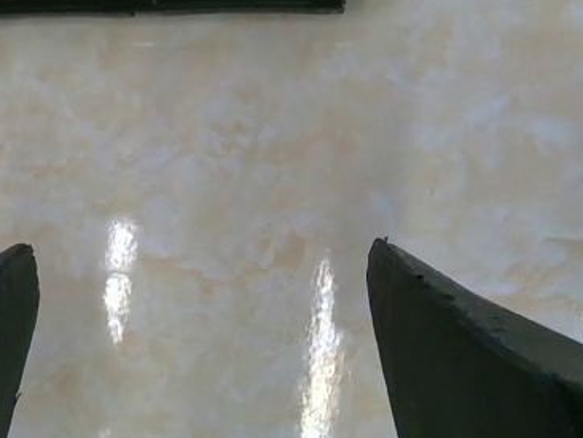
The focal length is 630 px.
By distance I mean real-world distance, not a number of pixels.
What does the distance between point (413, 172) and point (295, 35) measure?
101 mm

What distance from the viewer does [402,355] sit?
0.424 ft

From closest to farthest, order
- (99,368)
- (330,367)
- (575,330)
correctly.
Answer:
(575,330)
(330,367)
(99,368)

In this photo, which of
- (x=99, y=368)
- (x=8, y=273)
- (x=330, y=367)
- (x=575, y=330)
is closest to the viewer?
(x=8, y=273)

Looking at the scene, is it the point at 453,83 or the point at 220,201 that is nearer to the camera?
the point at 453,83

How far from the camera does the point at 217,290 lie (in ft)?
1.16

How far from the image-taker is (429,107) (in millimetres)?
331

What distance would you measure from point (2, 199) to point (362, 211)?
232mm

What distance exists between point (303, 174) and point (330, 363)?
0.10 metres

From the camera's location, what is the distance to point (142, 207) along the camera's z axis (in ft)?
1.20

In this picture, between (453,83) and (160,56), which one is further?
(160,56)

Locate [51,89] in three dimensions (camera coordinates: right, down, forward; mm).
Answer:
(-155, -84, 386)

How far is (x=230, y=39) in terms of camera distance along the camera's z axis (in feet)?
1.18

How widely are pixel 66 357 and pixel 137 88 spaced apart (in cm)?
17.0

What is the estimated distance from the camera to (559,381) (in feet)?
0.26

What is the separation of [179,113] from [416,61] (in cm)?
13.7

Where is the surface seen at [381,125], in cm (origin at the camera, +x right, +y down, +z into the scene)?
(4.7, -5.0, 33.6)

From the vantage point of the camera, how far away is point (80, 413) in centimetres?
36.8

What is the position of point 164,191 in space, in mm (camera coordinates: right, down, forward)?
(-75, -16, 363)

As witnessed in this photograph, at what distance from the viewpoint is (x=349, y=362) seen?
1.096 feet

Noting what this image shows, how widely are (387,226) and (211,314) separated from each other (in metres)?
0.11

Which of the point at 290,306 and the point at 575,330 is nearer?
the point at 575,330

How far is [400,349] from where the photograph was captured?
0.13 meters
